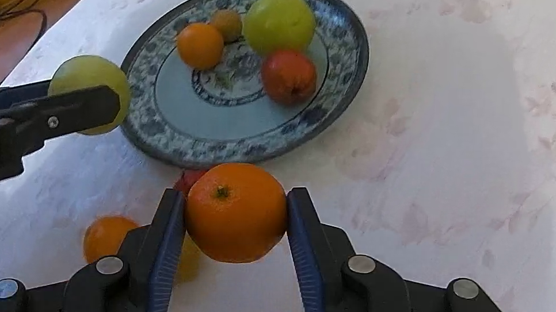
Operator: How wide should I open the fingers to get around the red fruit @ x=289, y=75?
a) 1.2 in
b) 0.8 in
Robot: a
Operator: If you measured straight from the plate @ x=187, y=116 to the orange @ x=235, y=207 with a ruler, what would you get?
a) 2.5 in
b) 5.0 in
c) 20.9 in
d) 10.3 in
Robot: b
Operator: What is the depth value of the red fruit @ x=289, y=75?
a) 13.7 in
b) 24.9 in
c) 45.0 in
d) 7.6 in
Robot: d
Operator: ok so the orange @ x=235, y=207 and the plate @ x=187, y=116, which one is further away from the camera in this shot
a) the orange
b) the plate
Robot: b
